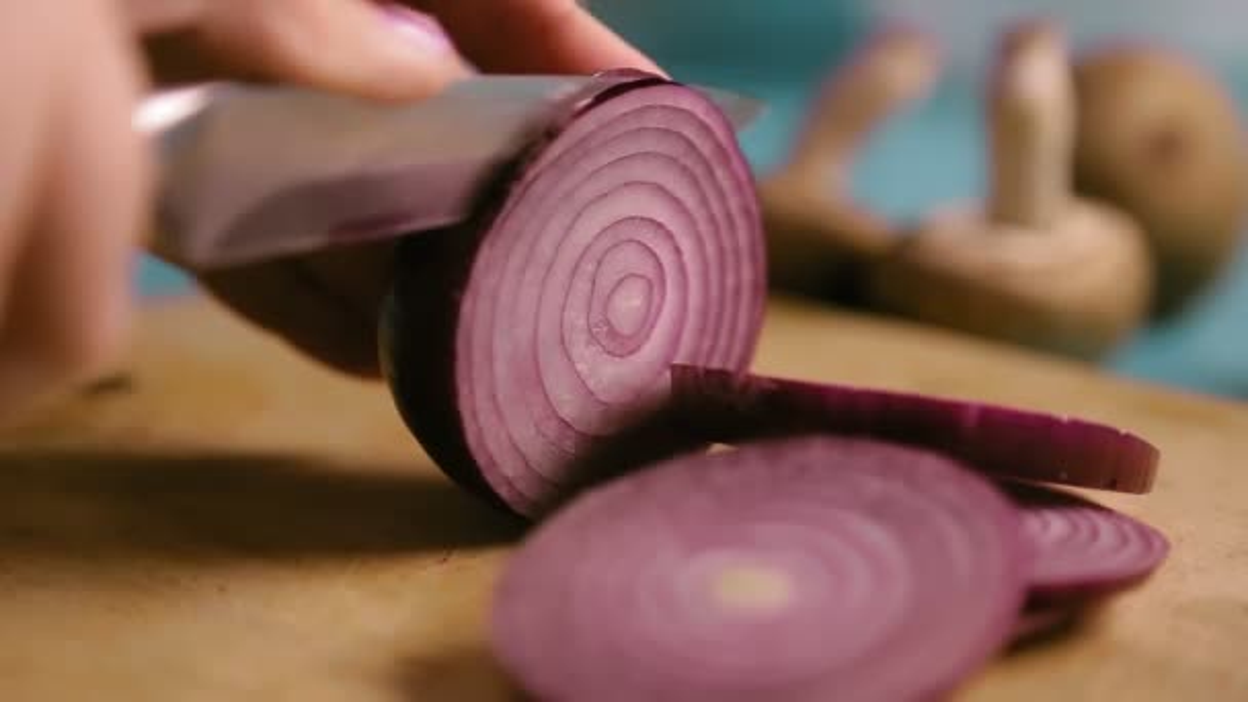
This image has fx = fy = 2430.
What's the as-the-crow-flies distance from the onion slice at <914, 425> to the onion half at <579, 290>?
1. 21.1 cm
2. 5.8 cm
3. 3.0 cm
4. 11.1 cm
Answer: 2.
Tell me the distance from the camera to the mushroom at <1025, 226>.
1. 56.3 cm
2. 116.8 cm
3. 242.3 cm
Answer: 1.
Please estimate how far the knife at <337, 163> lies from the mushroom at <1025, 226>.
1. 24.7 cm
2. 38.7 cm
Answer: 1.
